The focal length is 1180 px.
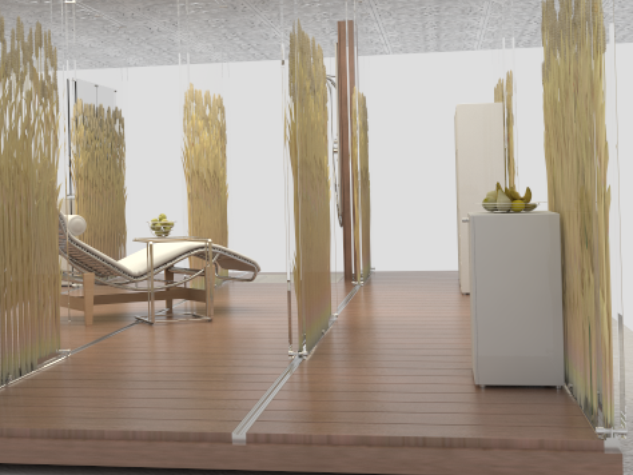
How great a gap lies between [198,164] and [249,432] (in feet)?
18.2

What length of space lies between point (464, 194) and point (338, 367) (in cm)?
386

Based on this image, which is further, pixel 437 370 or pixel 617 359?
pixel 437 370

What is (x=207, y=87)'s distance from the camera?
395 inches

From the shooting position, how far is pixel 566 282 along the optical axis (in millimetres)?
4959

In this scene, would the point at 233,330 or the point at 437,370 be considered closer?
the point at 437,370

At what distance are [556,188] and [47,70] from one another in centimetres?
252

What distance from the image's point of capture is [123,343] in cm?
669

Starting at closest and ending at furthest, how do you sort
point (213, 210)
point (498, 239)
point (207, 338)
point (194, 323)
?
point (498, 239) < point (207, 338) < point (194, 323) < point (213, 210)

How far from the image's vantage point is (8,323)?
5.26 m

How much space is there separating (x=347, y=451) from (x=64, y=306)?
2.42 metres

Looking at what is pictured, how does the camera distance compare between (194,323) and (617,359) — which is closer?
(617,359)

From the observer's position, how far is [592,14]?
13.9 ft

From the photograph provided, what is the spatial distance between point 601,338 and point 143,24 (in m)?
10.1

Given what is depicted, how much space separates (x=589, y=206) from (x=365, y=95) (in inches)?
285

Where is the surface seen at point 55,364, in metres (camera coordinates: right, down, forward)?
(-1.31, 0.64, 5.88)

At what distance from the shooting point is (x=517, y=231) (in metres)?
5.07

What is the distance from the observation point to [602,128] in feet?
13.2

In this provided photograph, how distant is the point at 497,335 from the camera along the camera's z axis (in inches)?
201

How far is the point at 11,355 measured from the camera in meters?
5.29

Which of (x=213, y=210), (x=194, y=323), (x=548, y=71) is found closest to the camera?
(x=548, y=71)

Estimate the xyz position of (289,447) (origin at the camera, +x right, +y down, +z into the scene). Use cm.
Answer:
(-10, 73, 416)

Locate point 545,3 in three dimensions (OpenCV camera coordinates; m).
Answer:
(1.04, -1.07, 5.51)
